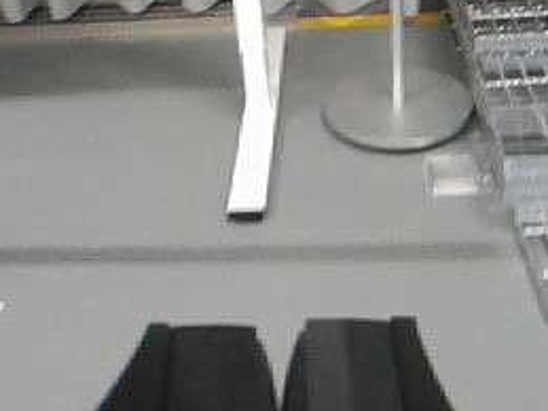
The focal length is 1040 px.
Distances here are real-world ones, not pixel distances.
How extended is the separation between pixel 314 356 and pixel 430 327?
133.7 cm

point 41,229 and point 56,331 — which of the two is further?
point 41,229

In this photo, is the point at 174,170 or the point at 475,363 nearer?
the point at 475,363

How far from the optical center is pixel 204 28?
2.226 meters

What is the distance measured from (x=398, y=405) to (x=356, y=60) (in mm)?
1980

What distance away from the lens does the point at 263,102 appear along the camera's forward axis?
73.07 inches

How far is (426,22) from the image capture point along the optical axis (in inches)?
85.51

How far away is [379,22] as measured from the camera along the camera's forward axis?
2.204m

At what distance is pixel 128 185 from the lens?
1781mm

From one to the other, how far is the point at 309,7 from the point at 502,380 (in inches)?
45.31

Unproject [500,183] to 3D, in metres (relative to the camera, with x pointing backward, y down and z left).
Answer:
(-1.587, -0.034, -0.343)

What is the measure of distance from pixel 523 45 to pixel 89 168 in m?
0.767

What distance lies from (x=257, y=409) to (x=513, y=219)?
4.987ft

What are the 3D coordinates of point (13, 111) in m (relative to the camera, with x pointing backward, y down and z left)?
(-2.018, -0.183, 0.503)

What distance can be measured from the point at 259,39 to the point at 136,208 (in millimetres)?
361

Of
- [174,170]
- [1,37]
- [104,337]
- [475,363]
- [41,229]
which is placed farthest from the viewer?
[1,37]

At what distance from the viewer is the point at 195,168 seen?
5.932ft

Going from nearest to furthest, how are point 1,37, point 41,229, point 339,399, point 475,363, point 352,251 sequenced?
point 339,399 < point 475,363 < point 352,251 < point 41,229 < point 1,37

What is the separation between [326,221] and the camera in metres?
1.655

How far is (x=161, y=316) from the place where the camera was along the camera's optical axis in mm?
1507

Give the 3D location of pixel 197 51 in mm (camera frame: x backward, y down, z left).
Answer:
(-2160, -320, 159)

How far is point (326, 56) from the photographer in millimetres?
2099
